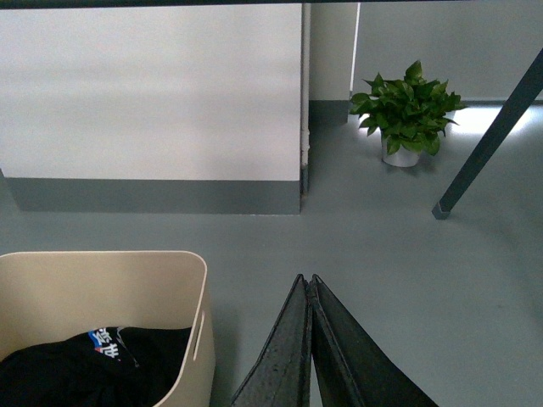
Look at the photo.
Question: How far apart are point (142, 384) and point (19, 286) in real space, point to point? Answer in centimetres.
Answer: approx. 26.0 cm

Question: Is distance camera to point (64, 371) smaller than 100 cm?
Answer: yes

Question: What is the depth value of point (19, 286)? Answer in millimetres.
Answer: approx. 551 mm

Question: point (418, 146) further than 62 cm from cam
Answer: yes

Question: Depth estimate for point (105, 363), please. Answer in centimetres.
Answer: approx. 56.2 cm

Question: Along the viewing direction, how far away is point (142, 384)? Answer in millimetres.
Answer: approx. 529 mm

